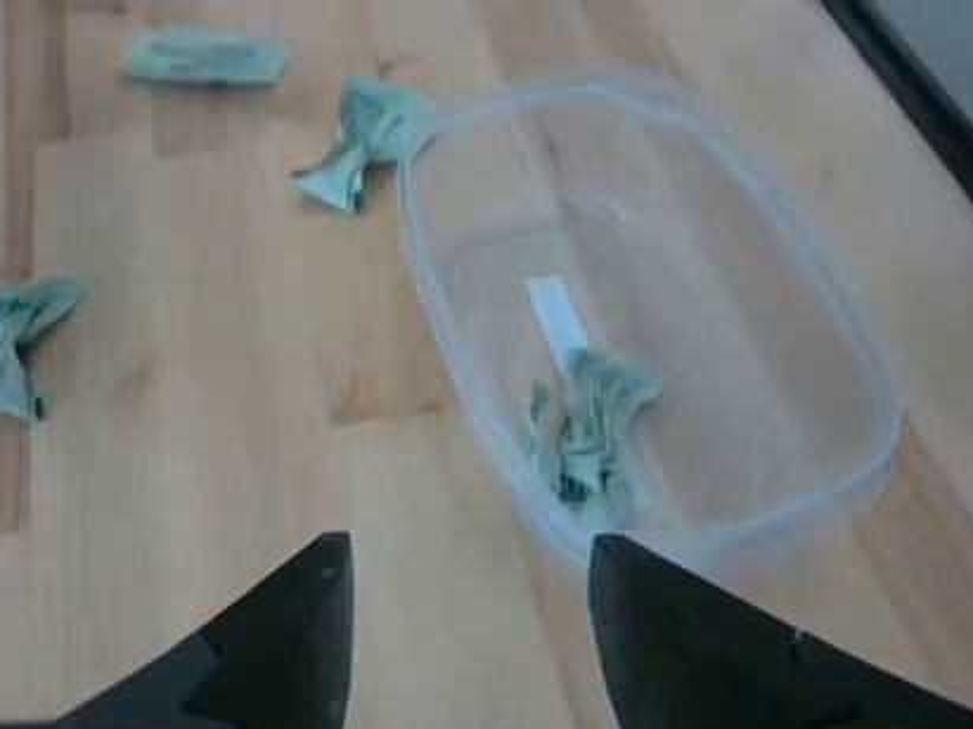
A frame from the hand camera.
- To grab the small bin located at (604, 235), do I steer left or right?
A. right
B. left
- A
- How much reach is still needed along the approach axis to get level with the small bin located at (604, 235)?
A. 25.9 centimetres
B. 16.8 centimetres
- B
